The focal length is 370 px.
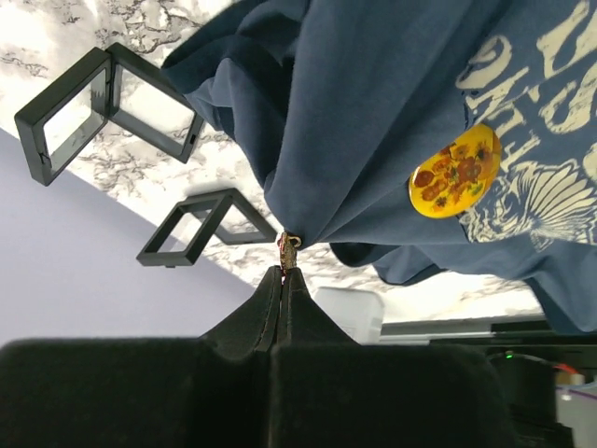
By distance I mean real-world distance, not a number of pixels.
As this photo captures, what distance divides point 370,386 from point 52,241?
18.19 inches

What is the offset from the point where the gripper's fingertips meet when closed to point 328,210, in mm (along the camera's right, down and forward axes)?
(18, -26, 3)

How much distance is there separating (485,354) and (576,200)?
0.295 meters

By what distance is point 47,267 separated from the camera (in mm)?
391

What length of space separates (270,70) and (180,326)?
1.248 ft

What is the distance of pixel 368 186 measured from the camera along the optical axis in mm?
153

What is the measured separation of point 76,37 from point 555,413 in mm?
523

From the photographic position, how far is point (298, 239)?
154 millimetres

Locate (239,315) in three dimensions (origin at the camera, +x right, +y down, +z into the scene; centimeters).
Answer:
(-1.6, 2.2, 9.4)

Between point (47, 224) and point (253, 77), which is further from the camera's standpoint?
point (47, 224)

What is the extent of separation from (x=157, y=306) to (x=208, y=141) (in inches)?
10.34

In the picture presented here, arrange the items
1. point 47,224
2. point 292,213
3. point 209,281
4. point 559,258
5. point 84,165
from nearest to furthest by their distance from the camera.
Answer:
1. point 292,213
2. point 559,258
3. point 84,165
4. point 47,224
5. point 209,281

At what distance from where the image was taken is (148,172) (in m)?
0.343

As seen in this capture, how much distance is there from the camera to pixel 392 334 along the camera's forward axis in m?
0.476

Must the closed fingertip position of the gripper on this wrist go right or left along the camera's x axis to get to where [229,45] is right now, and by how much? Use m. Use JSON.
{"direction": "left", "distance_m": 0.030}

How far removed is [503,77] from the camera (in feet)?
0.410

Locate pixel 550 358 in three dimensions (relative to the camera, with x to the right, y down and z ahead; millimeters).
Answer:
(266, 139, 384)

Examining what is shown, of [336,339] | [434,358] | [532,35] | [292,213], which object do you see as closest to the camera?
[434,358]

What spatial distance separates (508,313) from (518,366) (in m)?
0.076

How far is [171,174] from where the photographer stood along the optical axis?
0.332m

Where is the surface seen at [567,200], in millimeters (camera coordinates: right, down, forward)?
(124, -13, 168)

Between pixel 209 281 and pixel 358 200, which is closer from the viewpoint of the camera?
pixel 358 200

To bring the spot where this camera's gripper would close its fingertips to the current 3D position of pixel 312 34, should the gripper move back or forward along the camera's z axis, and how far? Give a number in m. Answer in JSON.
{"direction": "back", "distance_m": 0.029}

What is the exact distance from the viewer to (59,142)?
0.220 meters

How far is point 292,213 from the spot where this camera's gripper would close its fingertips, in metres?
0.025

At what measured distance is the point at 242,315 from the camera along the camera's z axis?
9.5 cm

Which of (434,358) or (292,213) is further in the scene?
(292,213)
